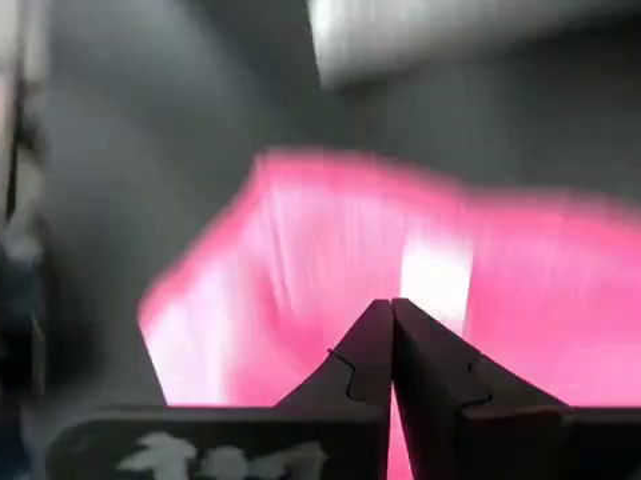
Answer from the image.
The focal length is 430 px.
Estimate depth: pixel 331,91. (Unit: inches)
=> about 7.1 in
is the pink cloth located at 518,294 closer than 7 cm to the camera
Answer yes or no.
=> no
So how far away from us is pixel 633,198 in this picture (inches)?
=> about 4.7 in
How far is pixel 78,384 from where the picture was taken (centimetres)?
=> about 22.3 cm
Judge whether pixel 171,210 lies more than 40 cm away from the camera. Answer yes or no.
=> no
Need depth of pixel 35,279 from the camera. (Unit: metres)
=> about 0.241 m
